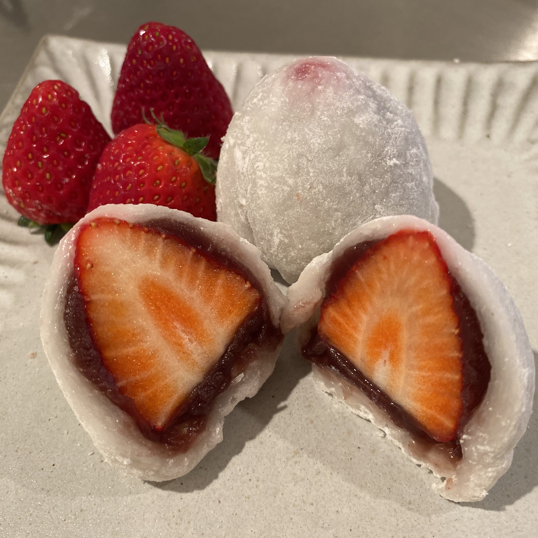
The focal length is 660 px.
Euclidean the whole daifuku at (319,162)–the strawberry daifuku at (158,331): 5 centimeters
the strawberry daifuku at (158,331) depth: 13 centimeters
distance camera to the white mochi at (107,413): 13 centimeters
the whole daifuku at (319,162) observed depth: 14 centimeters
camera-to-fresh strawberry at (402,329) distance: 13 centimeters
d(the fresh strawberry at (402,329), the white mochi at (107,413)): 6 centimeters
